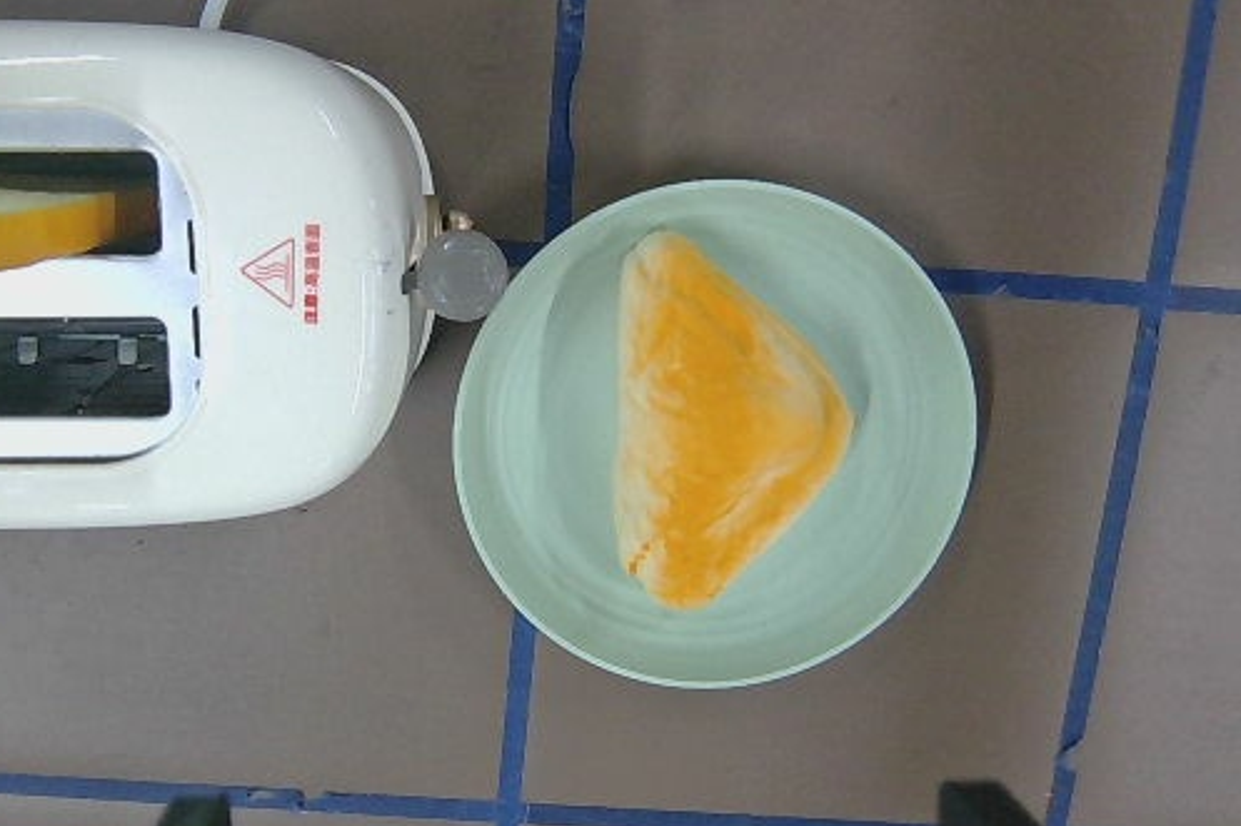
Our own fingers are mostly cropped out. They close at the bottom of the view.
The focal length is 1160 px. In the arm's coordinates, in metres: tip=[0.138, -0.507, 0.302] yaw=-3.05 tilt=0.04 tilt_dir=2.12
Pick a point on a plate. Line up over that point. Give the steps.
Plate: pixel (540, 408)
Spot straight below the gripper: (516, 441)
Gap right in the image ≈ 0.009 m
Gap up in the image ≈ 0.013 m
Image right, in the arm's axes = (cos(yaw), sin(yaw)) = (cos(-3.05), sin(-3.05)) = (-0.996, -0.091)
Image up, in the arm's axes = (-sin(yaw), cos(yaw)) = (0.091, -0.996)
Move = gap right * image right + gap up * image up = 0.009 * (-0.996, -0.091) + 0.013 * (0.091, -0.996) = (-0.008, -0.014) m
Goal = tip + move = (0.138, -0.507) + (-0.008, -0.014) = (0.130, -0.521) m
Length of the move = sqrt((-0.008)^2 + (-0.014)^2) = 0.016 m
Lined up before moving (within 0.02 m)? 0.016 < 0.02, so yes
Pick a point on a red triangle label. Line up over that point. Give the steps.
Red triangle label: pixel (273, 270)
Spot straight below the gripper: (516, 441)
Gap right in the image ≈ -0.064 m
Gap up in the image ≈ 0.072 m
Image right, in the arm's axes = (cos(yaw), sin(yaw)) = (cos(-3.05), sin(-3.05)) = (-0.996, -0.091)
Image up, in the arm's axes = (-sin(yaw), cos(yaw)) = (0.091, -0.996)
Move = gap right * image right + gap up * image up = -0.064 * (-0.996, -0.091) + 0.072 * (0.091, -0.996) = (0.070, -0.066) m
Goal = tip + move = (0.138, -0.507) + (0.070, -0.066) = (0.208, -0.573) m
Length of the move = sqrt(0.070^2 + (-0.066)^2) = 0.096 m
Lined up before moving (within 0.02 m)? 0.096 >= 0.02, so no
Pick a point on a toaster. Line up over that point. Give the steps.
Toaster: pixel (213, 368)
Spot straight below the gripper: (516, 441)
Gap right in the image ≈ -0.081 m
Gap up in the image ≈ 0.048 m
Image right, in the arm's axes = (cos(yaw), sin(yaw)) = (cos(-3.05), sin(-3.05)) = (-0.996, -0.091)
Image up, in the arm's axes = (-sin(yaw), cos(yaw)) = (0.091, -0.996)
Move = gap right * image right + gap up * image up = -0.081 * (-0.996, -0.091) + 0.048 * (0.091, -0.996) = (0.085, -0.040) m
Goal = tip + move = (0.138, -0.507) + (0.085, -0.040) = (0.223, -0.547) m
Length of the move = sqrt(0.085^2 + (-0.040)^2) = 0.094 m
Lined up before moving (within 0.02 m)? 0.094 >= 0.02, so no
